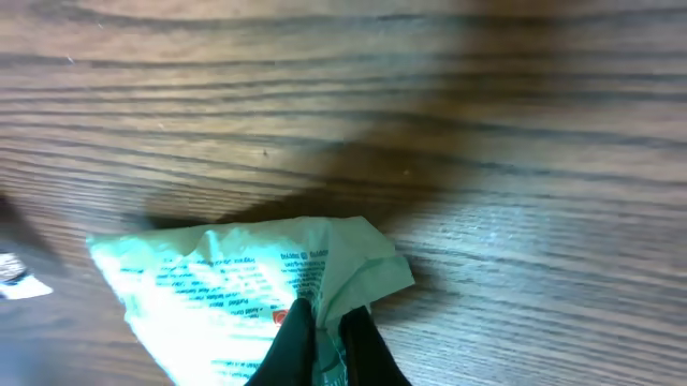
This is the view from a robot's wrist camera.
Distance the end effector must still advance to come level with the green packet located at (208, 280)? Answer in millimetres. Just the number. Answer: 17
Please report the left/right offset of the green packet located at (208, 280) from the gripper. Answer in millimetres. Just the number. Positive means right. Answer: -42
